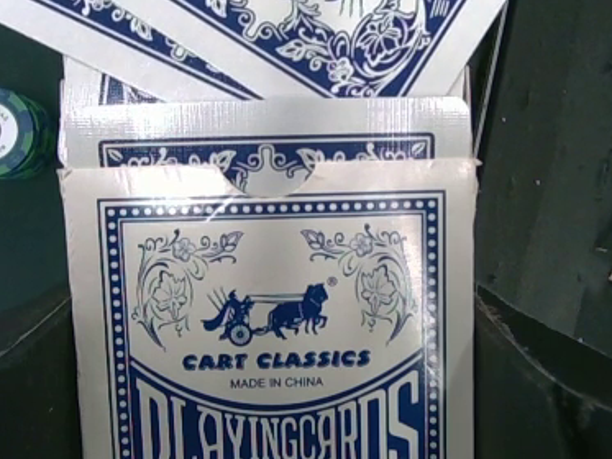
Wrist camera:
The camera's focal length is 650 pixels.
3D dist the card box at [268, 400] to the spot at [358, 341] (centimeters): 2.0
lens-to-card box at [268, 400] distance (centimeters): 10.4
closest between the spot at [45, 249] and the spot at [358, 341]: spot at [358, 341]
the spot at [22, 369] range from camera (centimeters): 8.6
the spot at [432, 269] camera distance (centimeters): 10.3
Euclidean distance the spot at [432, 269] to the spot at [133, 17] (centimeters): 6.2
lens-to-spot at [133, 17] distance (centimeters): 9.9
